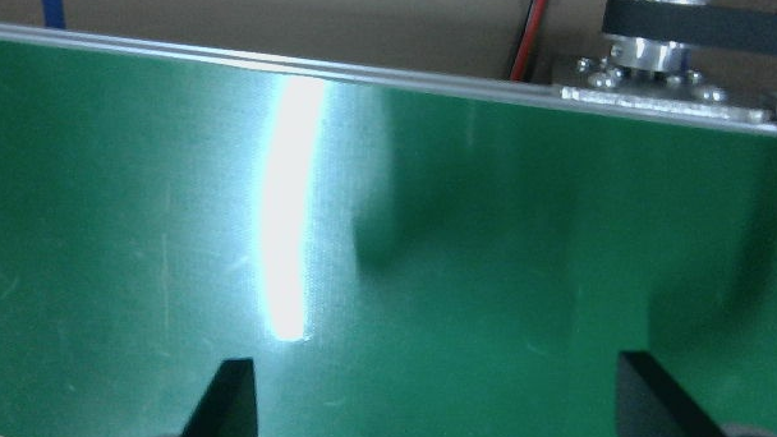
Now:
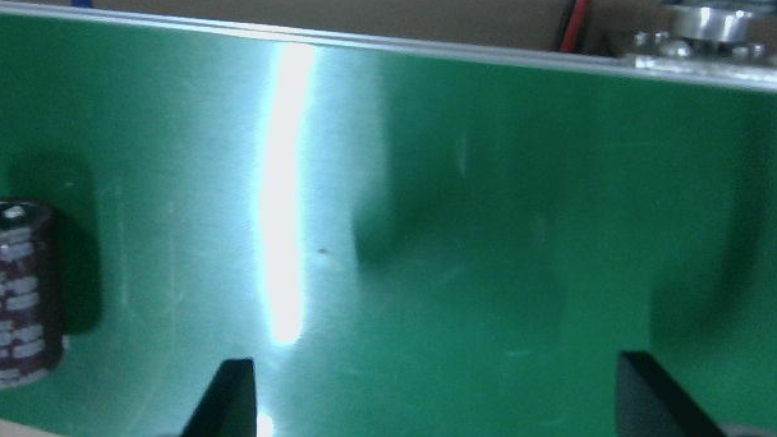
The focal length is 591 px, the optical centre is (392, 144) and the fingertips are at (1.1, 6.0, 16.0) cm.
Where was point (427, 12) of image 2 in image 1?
[384, 33]
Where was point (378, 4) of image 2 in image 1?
[336, 24]
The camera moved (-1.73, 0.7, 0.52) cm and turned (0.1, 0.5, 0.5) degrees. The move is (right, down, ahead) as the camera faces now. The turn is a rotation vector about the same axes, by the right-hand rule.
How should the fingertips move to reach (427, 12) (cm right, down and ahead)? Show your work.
In image 1: (384, 33)
Lens distortion: small
With the camera's turn undone = (384, 33) rotated by (-0.1, -0.5, -0.5) degrees = (378, 34)
Parallax in x = 378 - 427 = -49 px
Pixels from centre = 378 - 392 = -14 px
Depth = (focal length · move right - pixels from centre · move ahead) / parallax = (591 · (-1.73) - (-14) · 0.52) / (-49) = (-1022.43 - (-7.28)) / (-49) = -1015.15 / (-49) = 20.7 cm
Right of the camera = (x - centre x) · depth / focal length = (427 - 392) · 20.7 / 591 = 1.2 cm
Down from the camera = (y - centre y) · depth / focal length = (12 - 144) · 20.7 / 591 = -4.6 cm
From the fingertips = (right, down, depth) - fingertips = (1.2, -4.6, 20.7) - (1.1, 6.0, 16.0) = (0.1, -10.6, 4.7) cm
Would the fingertips close on that exact spot? no
